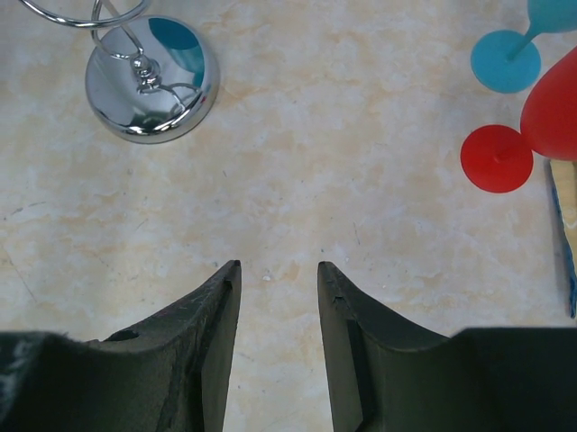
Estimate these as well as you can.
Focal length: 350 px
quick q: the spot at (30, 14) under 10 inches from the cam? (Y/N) N
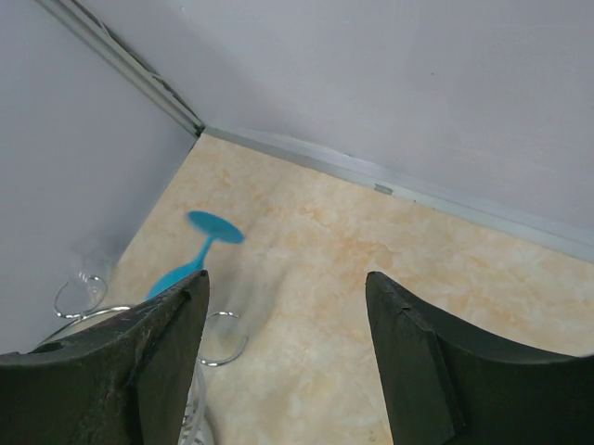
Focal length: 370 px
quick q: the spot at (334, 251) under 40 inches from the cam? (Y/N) Y
